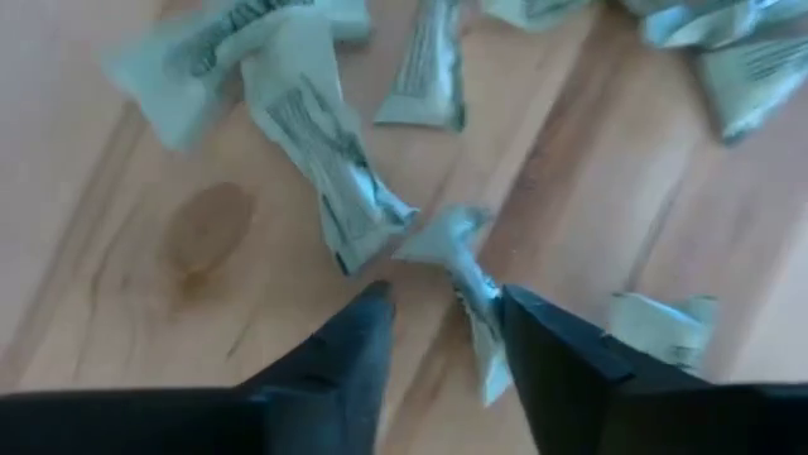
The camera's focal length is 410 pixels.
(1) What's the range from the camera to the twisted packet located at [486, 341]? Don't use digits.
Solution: Four inches.
